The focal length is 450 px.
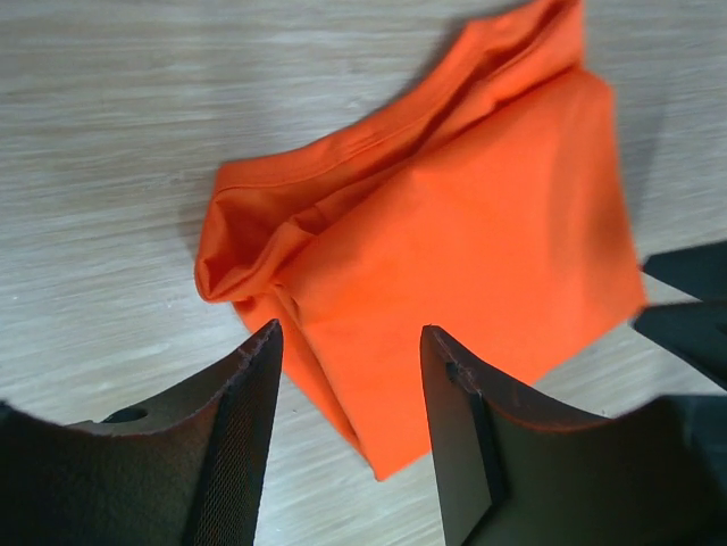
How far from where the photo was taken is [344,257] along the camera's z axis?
19.3cm

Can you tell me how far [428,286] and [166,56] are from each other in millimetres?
155

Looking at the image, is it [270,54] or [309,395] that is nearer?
[270,54]

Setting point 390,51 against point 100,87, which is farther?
point 390,51

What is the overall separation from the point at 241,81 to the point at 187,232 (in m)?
0.070

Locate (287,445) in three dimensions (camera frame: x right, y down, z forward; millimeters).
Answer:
(-47, 103, 271)

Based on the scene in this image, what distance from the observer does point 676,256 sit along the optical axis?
0.288m

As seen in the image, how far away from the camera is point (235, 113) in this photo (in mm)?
193

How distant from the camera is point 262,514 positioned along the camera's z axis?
282mm

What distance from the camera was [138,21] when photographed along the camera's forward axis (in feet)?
0.547

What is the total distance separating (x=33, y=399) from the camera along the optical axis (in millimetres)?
199

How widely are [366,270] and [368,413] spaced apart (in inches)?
3.61

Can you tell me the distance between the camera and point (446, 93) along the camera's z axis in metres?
0.219

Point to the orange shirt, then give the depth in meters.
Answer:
(454,228), 0.224 meters

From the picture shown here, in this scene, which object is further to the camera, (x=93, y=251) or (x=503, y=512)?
(x=93, y=251)

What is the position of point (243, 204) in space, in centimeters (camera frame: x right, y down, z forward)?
(-5.6, -3.3, 20.5)

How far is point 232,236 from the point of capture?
0.203 meters

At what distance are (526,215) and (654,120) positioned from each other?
153 mm
